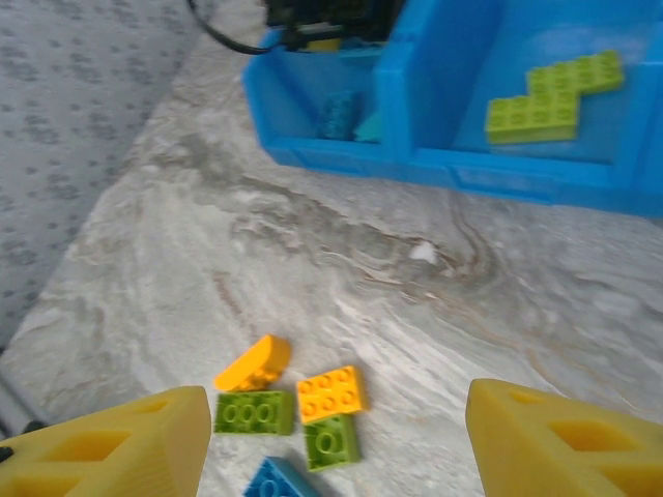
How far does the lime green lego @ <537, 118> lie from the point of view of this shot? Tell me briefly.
Measured from the camera, the lime green lego @ <537, 118> is 30.6 cm away.

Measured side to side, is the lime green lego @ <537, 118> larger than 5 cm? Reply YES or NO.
NO

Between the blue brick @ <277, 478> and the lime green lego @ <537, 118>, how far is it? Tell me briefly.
The Euclidean distance from the lime green lego @ <537, 118> to the blue brick @ <277, 478> measures 33.1 cm.

